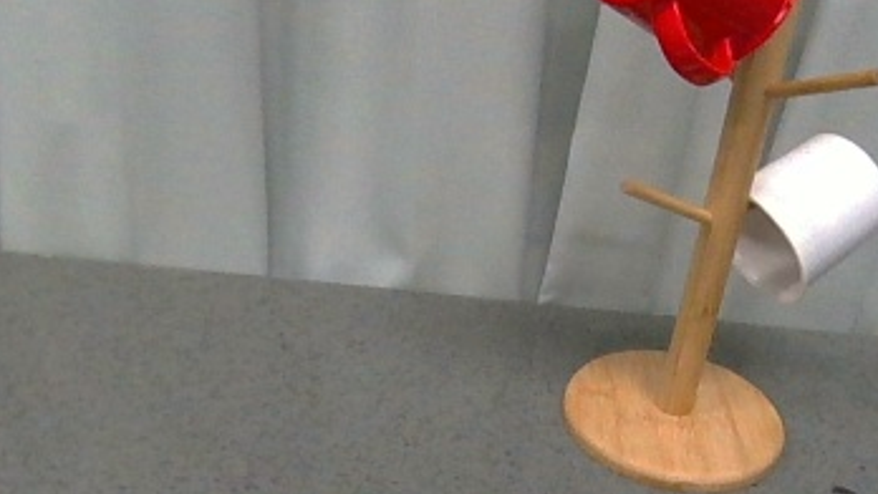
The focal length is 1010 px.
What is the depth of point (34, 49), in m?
0.664
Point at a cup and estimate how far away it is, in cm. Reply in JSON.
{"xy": [818, 200], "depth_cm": 52.0}
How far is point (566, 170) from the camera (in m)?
0.653
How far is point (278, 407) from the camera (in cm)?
60.2
